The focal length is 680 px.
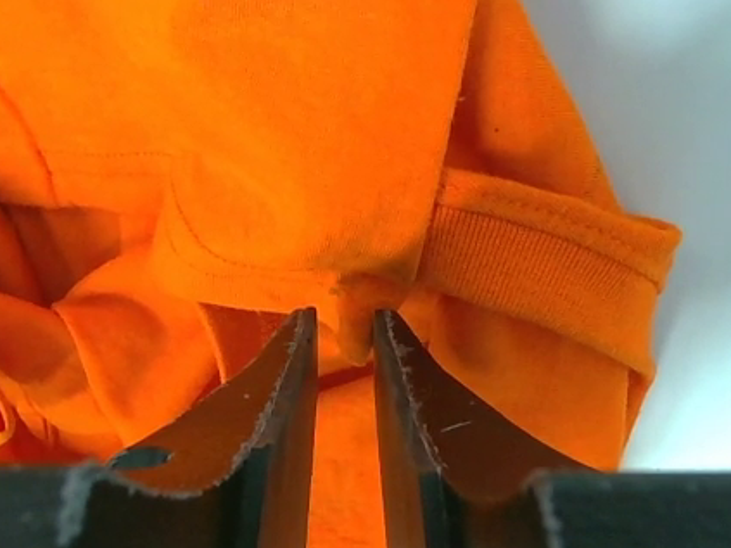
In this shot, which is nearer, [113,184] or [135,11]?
[135,11]

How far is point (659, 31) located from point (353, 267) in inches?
2.93

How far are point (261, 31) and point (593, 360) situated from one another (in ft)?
0.301

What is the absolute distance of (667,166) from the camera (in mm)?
142

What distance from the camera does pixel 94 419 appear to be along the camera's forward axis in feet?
0.701

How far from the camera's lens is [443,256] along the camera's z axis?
126mm

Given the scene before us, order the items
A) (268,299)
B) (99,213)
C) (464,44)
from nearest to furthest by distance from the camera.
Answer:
(464,44), (268,299), (99,213)

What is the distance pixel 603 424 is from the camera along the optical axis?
14.7cm

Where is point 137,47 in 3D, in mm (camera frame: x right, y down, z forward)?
(-49, -48, 144)

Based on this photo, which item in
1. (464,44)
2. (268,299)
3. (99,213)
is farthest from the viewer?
(99,213)

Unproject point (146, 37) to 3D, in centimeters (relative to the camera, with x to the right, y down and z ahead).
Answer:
(-4.4, -4.8, 13.7)

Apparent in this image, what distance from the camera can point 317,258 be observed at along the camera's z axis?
130 mm

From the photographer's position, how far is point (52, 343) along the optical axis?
7.64 inches

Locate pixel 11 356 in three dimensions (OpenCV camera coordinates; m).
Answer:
(-0.106, 0.025, 0.196)

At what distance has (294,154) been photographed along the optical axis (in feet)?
0.404

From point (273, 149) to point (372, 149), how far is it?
0.061 ft

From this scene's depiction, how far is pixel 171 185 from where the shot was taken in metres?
0.160

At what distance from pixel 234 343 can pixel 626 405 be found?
94 millimetres

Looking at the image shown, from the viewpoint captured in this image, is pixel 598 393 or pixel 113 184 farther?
pixel 113 184

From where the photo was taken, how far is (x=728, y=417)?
0.156 meters

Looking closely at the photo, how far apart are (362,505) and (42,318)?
0.352 ft

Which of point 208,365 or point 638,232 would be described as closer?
point 638,232
